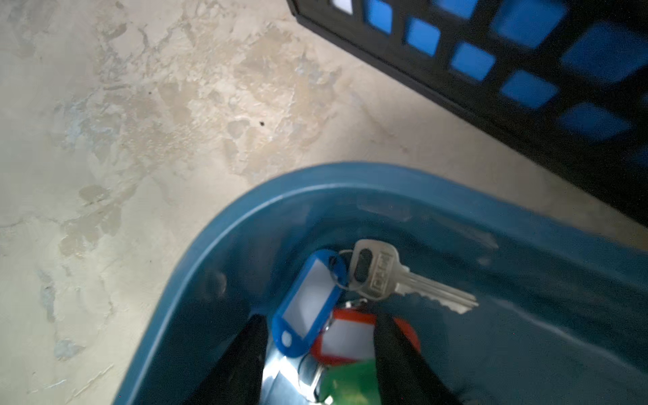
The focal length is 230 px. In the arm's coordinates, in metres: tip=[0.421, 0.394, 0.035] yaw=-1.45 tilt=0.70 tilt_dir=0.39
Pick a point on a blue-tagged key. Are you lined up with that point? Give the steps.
Blue-tagged key: pixel (300, 318)
Going straight down, the gripper lands at: (324, 325)
Offset right in the picture ≈ -0.011 m
Offset up in the picture ≈ 0.002 m
Picture right, in the arm's axes = (cos(yaw), sin(yaw)) = (cos(-1.45), sin(-1.45)) = (0.121, -0.993)
Picture up, in the arm's axes = (-sin(yaw), cos(yaw)) = (0.993, 0.121)
Move = offset right * picture right + offset up * picture up = -0.011 * (0.121, -0.993) + 0.002 * (0.993, 0.121) = (0.001, 0.011) m
Goal = tip + move = (0.421, 0.394) + (0.001, 0.011) = (0.422, 0.405) m
Length of the move = sqrt(0.001^2 + 0.011^2) = 0.011 m
Lined up (within 0.02 m)? 0.011 < 0.02, so yes
